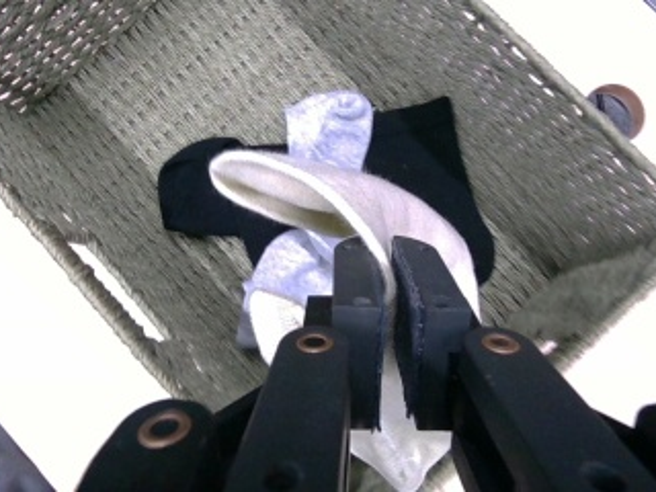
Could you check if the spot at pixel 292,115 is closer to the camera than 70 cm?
Yes.
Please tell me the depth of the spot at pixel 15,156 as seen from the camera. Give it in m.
~0.288 m.
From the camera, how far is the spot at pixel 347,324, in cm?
~8.1 cm.
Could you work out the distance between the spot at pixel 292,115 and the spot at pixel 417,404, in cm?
~27.9 cm.
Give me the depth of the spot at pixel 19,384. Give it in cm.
~35.4 cm.
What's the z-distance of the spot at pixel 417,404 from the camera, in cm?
~8.2 cm.
